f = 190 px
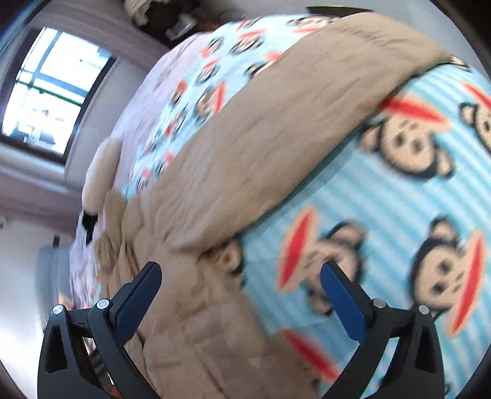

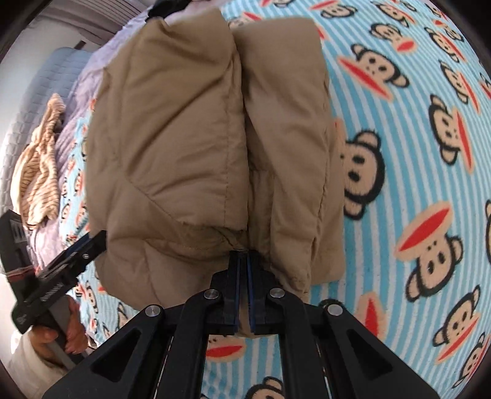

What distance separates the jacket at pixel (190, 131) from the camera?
9.8 cm.

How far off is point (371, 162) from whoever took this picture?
13.0 cm.

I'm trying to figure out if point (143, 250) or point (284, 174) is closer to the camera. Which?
Point (284, 174).

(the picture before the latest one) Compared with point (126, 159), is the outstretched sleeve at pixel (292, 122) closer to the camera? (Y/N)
Y.

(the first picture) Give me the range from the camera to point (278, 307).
15.8 cm.

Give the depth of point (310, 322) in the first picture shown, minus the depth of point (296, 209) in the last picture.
4.3 cm.

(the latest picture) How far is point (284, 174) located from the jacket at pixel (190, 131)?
5.7 cm.

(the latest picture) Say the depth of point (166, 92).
10.0 cm.

